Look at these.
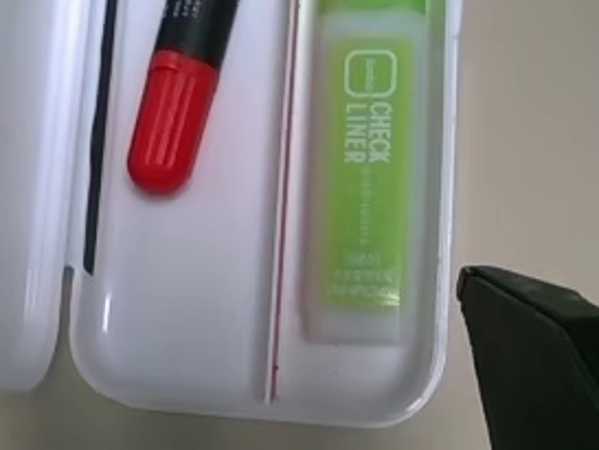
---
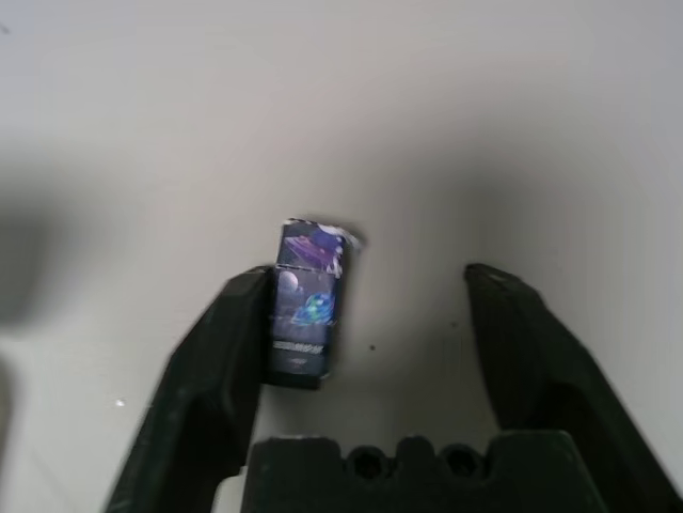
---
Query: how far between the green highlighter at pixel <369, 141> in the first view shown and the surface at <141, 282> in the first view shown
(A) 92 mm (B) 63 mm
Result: (B)
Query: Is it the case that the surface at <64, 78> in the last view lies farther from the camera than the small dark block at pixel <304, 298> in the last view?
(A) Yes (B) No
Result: (A)
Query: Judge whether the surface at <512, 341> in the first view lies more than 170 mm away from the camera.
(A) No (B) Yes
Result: (A)
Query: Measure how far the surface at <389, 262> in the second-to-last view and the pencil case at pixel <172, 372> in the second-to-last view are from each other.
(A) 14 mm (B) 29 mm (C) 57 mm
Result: (C)
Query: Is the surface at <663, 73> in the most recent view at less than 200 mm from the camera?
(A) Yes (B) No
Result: (A)
